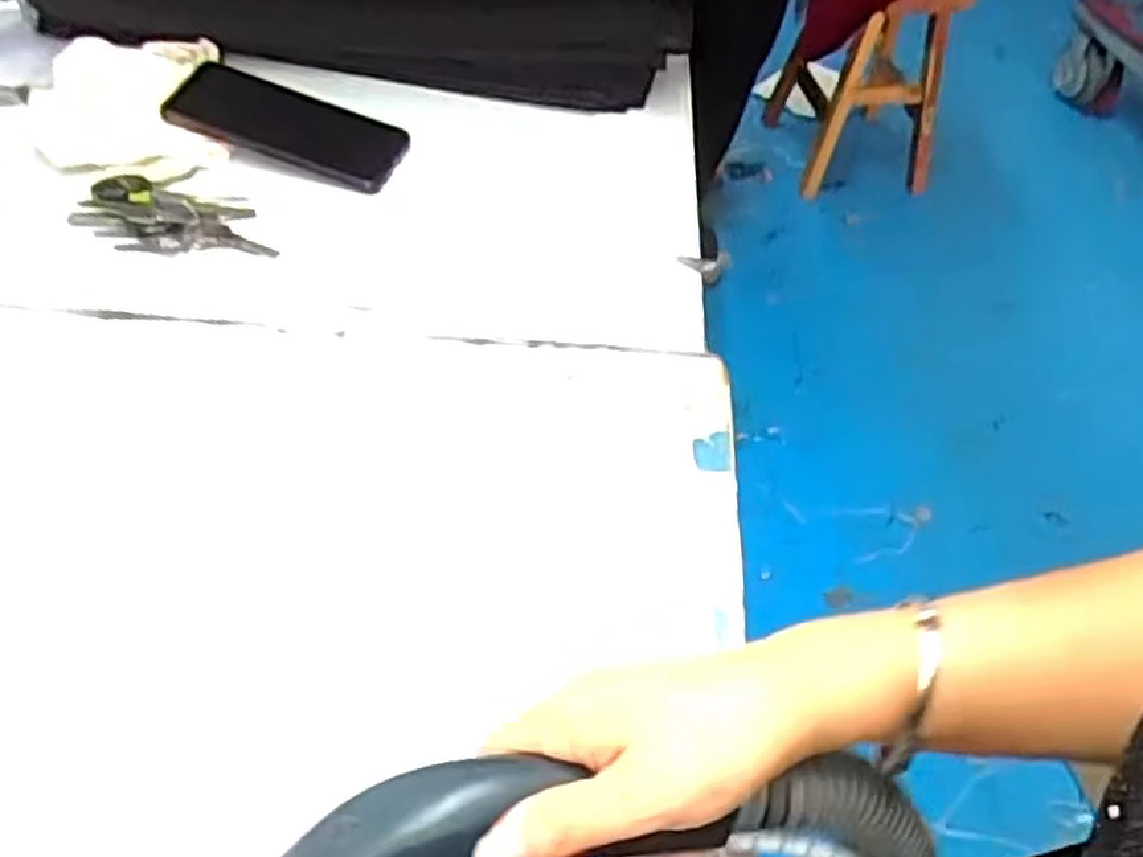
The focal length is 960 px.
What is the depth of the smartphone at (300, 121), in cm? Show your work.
Edges: (178, 87), (397, 166)
True size across the line of sight: about 17.1 cm
Size in pixels = sqrt((397 - 178)^2 + (166 - 87)^2) = 233 px
Distance from the camera = focal length * true size / size in pixels = 960 * 17.1 / 233 = 70.5 cm
